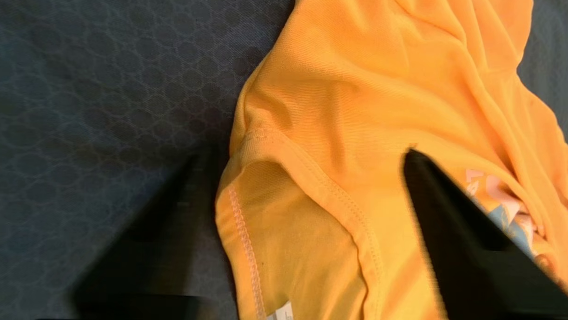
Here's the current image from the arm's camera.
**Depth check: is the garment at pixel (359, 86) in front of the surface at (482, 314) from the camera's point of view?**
no

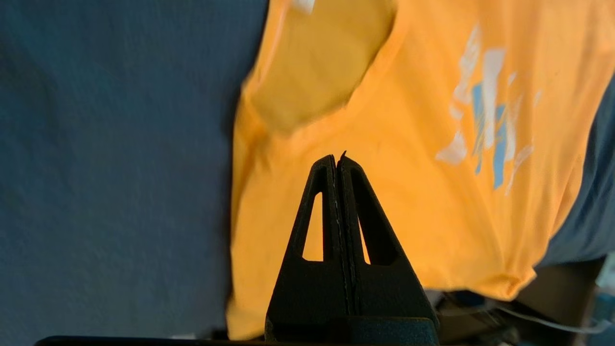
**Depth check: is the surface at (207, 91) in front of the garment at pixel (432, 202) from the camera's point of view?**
yes

